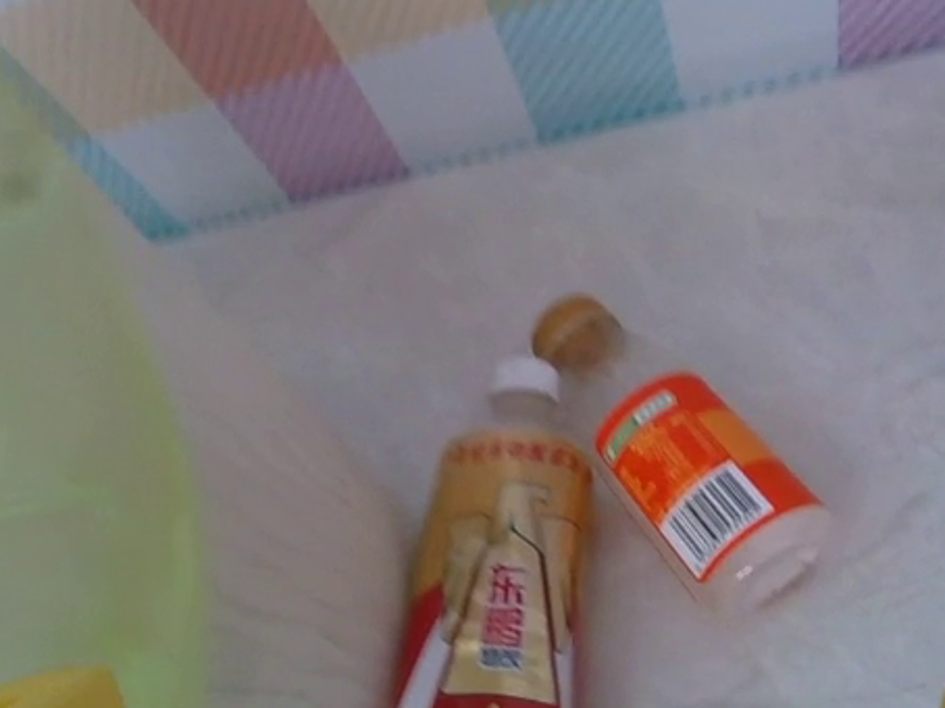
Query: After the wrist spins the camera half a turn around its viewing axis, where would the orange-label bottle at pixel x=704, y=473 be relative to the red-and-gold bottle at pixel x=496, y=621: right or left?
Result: left
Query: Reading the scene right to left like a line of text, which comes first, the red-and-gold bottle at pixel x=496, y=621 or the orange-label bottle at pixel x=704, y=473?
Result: the orange-label bottle
